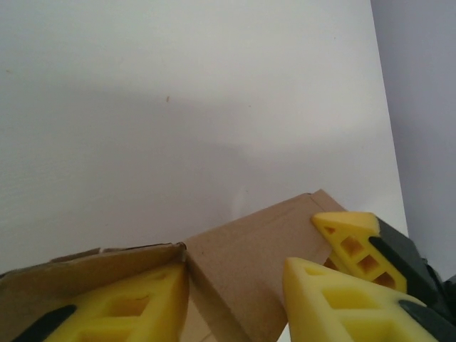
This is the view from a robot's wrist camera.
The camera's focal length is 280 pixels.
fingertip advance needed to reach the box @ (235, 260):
0.6 centimetres
